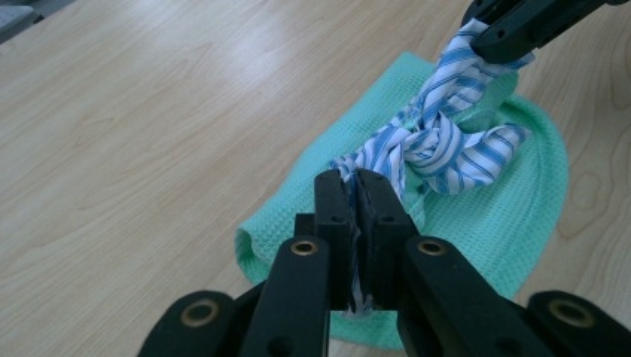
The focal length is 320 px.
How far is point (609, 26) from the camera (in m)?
0.23
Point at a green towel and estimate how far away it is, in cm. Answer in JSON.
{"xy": [496, 219], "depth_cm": 16.0}
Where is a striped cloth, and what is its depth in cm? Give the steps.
Position in the image: (456, 159)
Opposite edges: (416, 96), (498, 176)
Size in pixels = √((498 - 416)² + (176 - 96)²) = 115 px
Real size ≈ 4.6 cm
Distance from the camera = focal length × real size / size in pixels = 320 × 4.6 / 115 = 12.8 cm
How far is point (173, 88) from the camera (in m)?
0.25
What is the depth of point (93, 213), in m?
0.20
